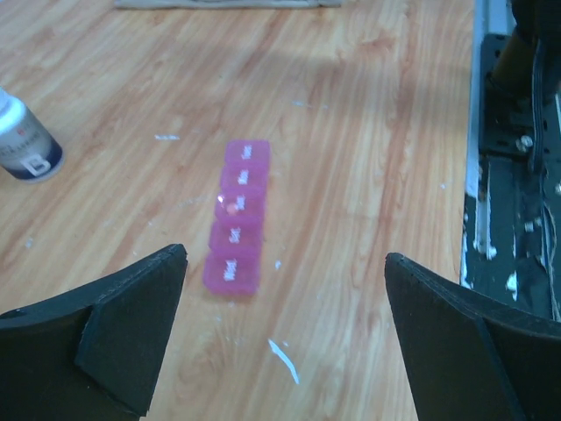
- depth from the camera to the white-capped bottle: 308 mm
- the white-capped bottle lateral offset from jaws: Left 234 mm
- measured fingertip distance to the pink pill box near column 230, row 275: 105 mm
